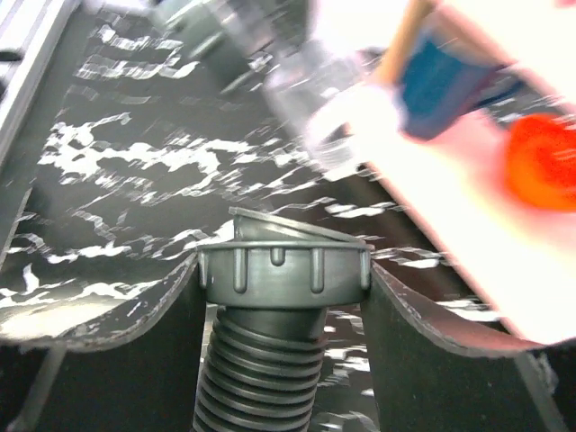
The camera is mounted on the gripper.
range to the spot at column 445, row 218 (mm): 343
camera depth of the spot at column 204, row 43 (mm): 134
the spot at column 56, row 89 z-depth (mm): 367
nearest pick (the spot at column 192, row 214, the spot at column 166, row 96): spot at column 192, row 214
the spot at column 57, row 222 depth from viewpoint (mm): 293
